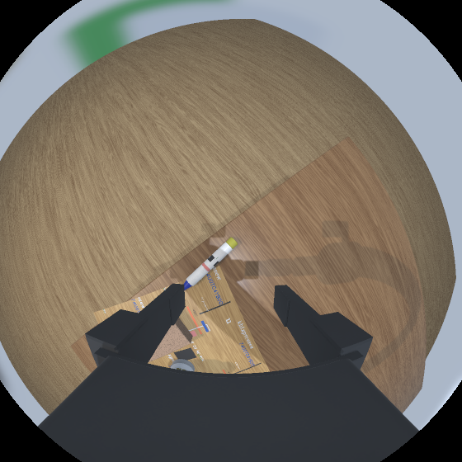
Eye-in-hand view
gripper nearer point x=314, y=259 vs the marker = marker
gripper nearer point x=324, y=202 vs point x=175, y=358 = point x=175, y=358
